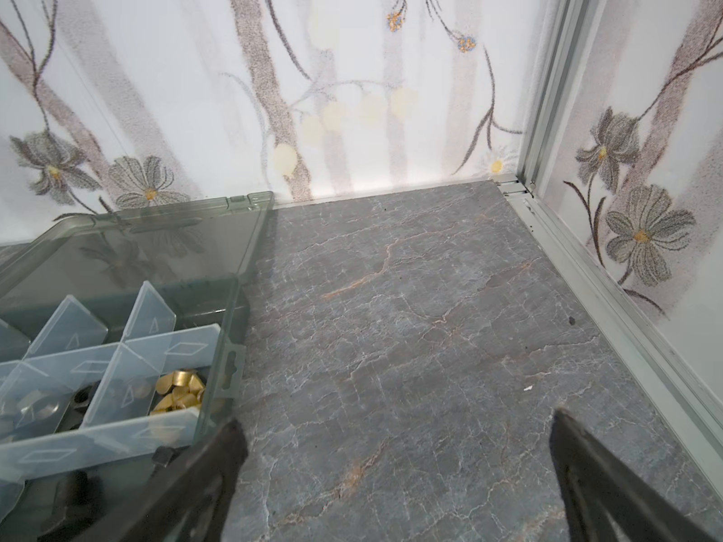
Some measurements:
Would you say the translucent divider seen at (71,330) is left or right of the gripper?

left

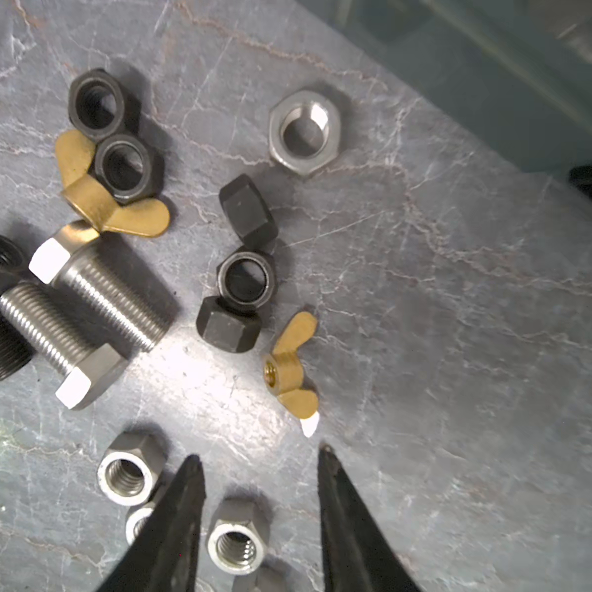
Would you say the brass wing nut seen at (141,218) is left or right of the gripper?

left

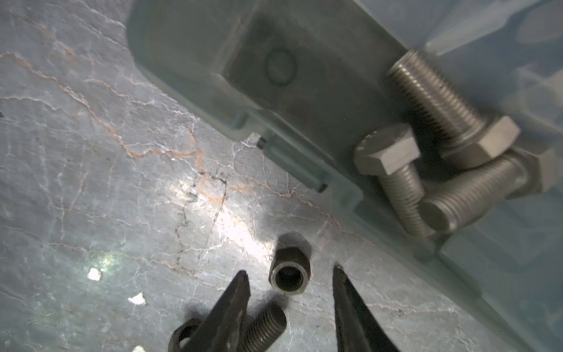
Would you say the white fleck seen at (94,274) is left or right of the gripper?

left

